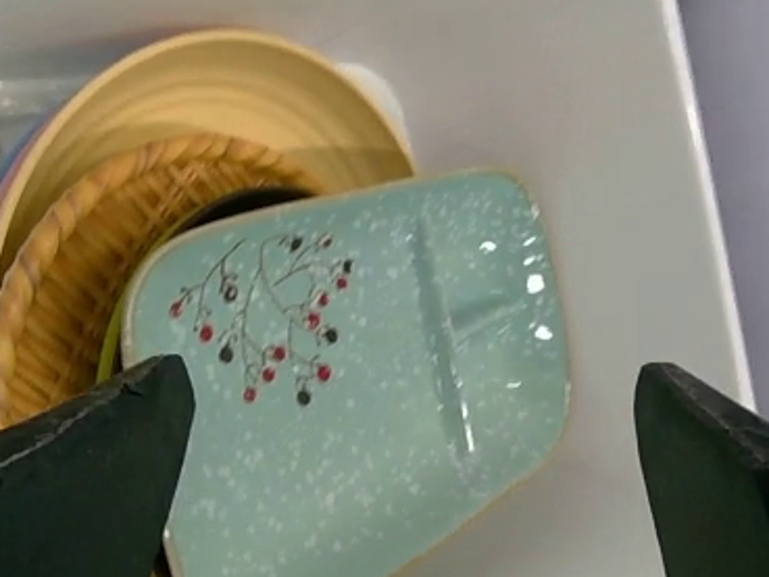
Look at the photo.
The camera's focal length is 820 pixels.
Prompt: left or right for the ribbed orange plate at (x=69, y=269)
Response: Left.

Prompt: what's the forward distance to the ribbed orange plate at (x=69, y=269) from the fingertips along the tool axis
Response: 6.9 cm.

Prompt: How far is the mint plate at (x=369, y=405) in front of your fingers, counting only the gripper's forward direction?
Response: 7.6 cm.

Prompt: Left of the end effector or right of it, where's the tan plate at (x=246, y=80)?
Response: Left.

Prompt: Does aligning the hand with the mint plate at (x=369, y=405) involve moving right? True or false?
Response: False.

